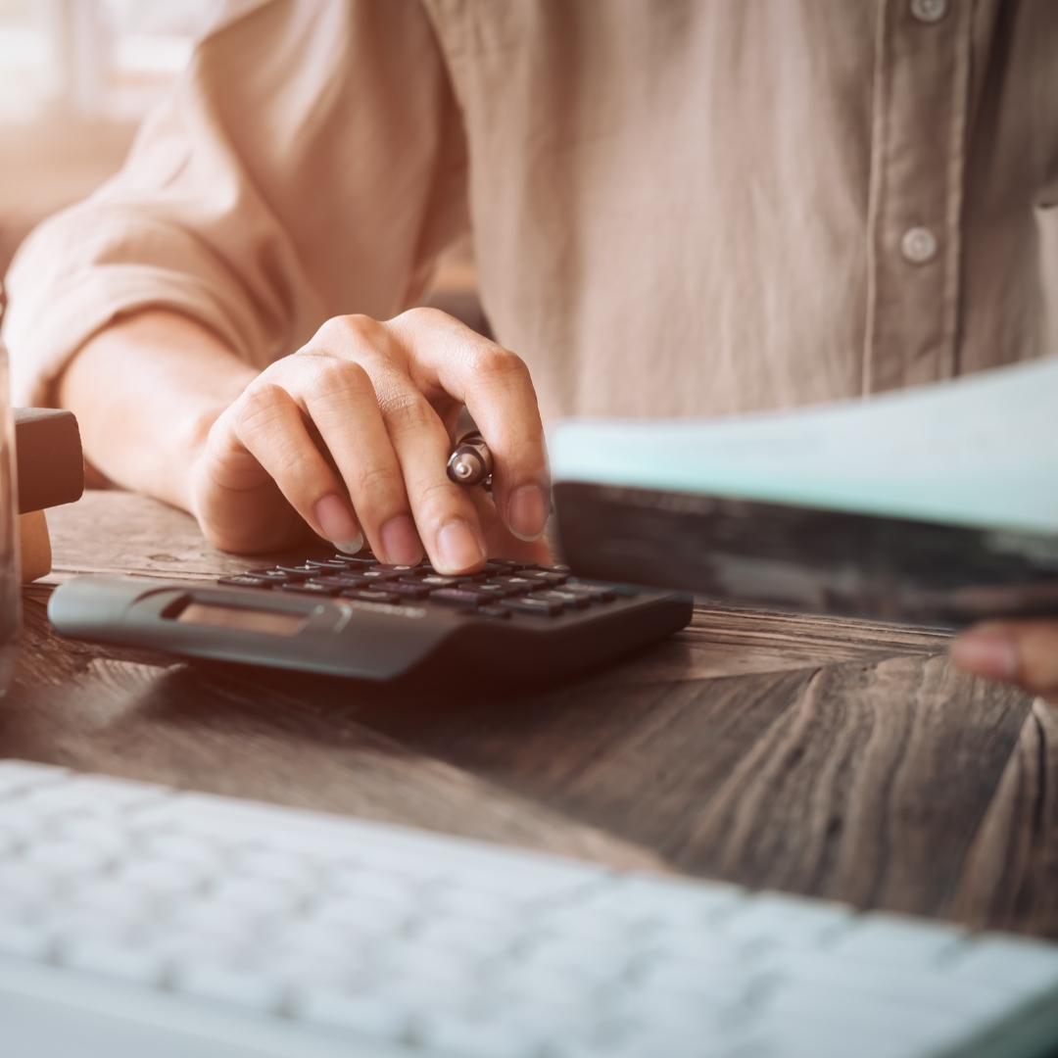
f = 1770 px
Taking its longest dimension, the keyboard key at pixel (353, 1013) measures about 1.8 centimeters.
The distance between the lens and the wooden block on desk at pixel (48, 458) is 48.4 centimeters.
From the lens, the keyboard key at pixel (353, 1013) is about 26.1 centimeters away.
